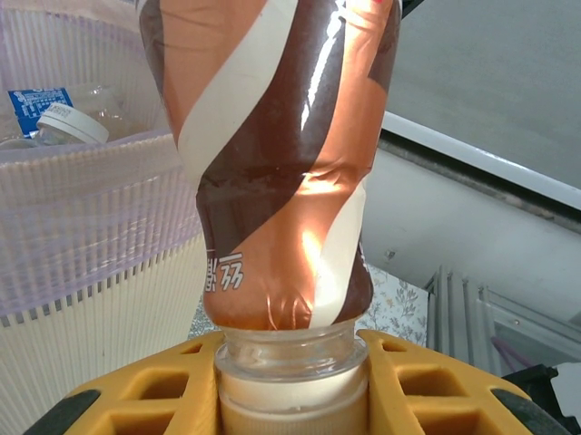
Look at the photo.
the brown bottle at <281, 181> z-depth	0.061 m
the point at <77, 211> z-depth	0.151 m
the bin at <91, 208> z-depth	0.156 m
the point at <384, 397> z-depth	0.060 m
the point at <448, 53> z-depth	0.510 m
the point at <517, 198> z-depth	0.595 m
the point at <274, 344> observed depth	0.063 m
